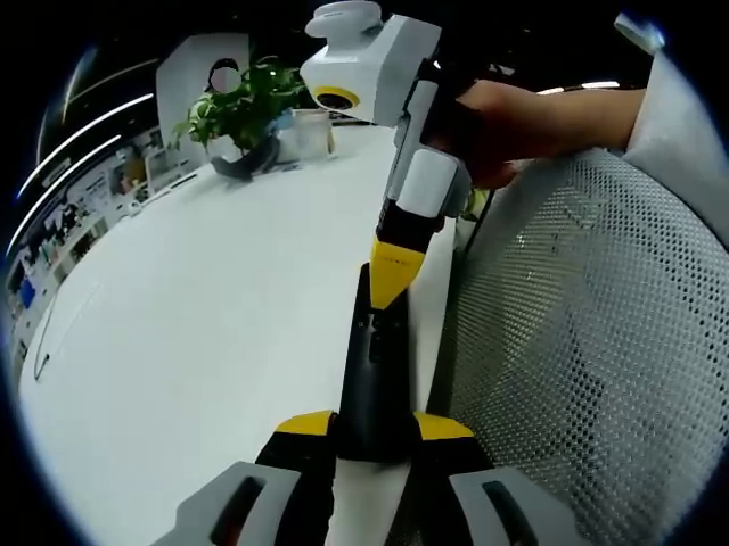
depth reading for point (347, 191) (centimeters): 35.5
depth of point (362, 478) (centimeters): 9.6
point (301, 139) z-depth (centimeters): 47.5
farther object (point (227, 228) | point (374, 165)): point (374, 165)
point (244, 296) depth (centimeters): 19.2
